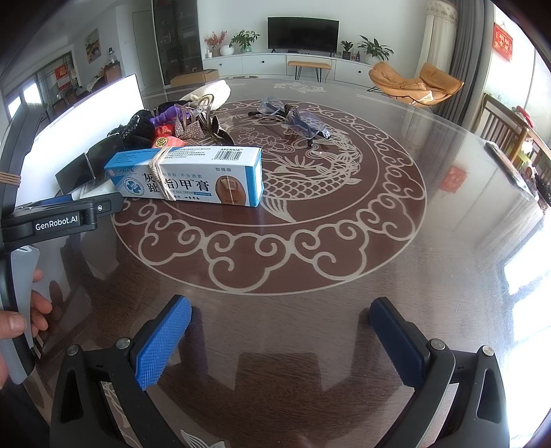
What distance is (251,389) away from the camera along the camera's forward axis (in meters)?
0.086

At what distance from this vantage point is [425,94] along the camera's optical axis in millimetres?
1080

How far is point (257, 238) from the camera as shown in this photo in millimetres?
140

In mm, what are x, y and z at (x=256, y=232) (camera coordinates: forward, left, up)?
(144, 16, 3)

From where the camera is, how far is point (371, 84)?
191.6 centimetres

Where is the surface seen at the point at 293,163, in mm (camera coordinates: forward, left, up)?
(191, -13, 69)

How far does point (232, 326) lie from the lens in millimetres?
106

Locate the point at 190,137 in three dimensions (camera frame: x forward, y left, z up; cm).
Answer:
(19.1, 9.3, 10.4)

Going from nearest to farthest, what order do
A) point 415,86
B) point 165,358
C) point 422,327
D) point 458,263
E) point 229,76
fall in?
point 165,358, point 422,327, point 458,263, point 415,86, point 229,76

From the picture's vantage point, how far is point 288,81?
16.12 inches

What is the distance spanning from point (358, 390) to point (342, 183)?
156 millimetres

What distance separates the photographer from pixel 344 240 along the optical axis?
140 mm

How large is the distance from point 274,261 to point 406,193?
0.466ft

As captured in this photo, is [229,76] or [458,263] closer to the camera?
[458,263]

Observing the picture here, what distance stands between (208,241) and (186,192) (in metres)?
0.045

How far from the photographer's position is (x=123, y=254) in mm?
131

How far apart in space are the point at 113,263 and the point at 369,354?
18.5 cm

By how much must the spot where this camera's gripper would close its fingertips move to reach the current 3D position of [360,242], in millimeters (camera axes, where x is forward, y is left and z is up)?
(10, -55, 32)

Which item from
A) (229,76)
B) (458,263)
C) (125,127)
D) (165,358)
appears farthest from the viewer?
(229,76)

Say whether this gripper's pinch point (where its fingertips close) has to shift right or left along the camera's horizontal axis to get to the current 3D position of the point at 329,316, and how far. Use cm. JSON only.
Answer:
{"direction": "right", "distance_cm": 2.7}

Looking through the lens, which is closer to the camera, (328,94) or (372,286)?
(372,286)

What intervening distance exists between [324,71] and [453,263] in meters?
2.754

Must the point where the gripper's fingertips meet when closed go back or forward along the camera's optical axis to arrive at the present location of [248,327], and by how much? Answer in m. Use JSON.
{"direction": "back", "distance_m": 0.023}

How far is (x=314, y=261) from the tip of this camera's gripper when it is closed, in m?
0.029

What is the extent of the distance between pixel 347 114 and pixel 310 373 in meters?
0.331

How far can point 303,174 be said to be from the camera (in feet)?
0.595

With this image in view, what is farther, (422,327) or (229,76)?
(229,76)
